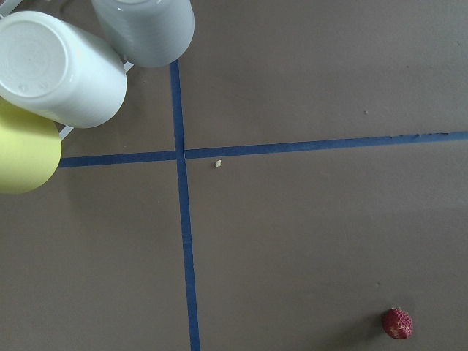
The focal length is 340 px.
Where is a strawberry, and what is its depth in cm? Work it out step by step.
Location: (397, 323)
Opposite edges: (382, 323), (412, 323)
Apparent size = 412 - 382 = 30 px
True size ≈ 3.0 cm
Distance from the camera = focal length * true size / apparent size = 340 * 3.0 / 30 = 34.0 cm
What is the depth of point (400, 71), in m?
0.38
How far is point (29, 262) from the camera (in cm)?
34.5
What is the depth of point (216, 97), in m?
0.36
